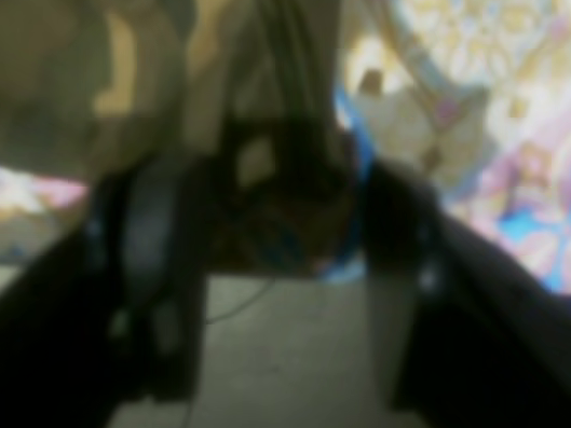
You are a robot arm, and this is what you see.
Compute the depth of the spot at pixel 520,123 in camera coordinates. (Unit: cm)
19.5
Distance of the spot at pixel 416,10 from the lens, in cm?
17.6
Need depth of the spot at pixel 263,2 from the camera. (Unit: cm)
14.0
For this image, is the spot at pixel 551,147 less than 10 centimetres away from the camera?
No
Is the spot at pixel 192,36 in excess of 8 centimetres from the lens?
Yes
